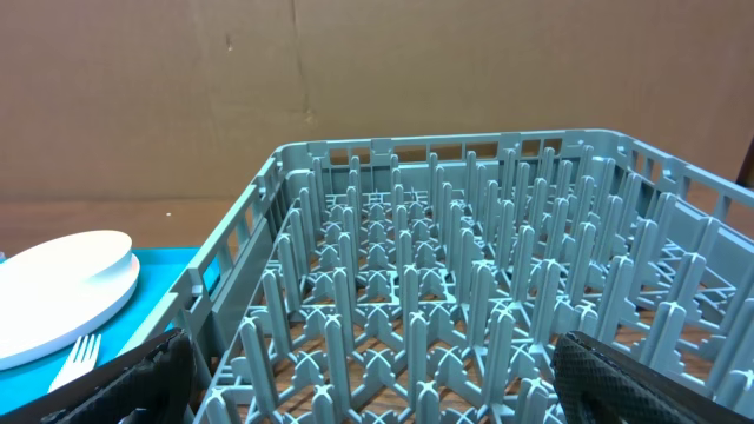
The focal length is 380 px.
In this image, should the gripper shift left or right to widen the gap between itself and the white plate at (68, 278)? right
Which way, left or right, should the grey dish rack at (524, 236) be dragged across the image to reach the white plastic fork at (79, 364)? left
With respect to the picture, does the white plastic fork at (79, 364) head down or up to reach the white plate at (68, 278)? up
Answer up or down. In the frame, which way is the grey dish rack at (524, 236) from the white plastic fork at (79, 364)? up
